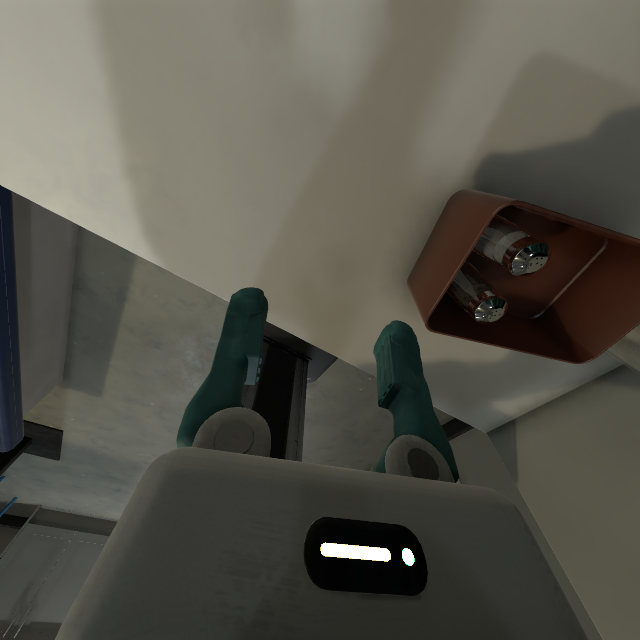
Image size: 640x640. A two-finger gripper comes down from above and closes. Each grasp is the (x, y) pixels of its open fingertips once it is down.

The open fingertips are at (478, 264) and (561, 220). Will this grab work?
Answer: No

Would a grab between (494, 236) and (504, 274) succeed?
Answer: Yes

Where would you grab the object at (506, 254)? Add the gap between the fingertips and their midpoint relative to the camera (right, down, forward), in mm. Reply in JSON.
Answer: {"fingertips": [[476, 256], [552, 234]], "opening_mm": 65, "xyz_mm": [182, -70, 233]}

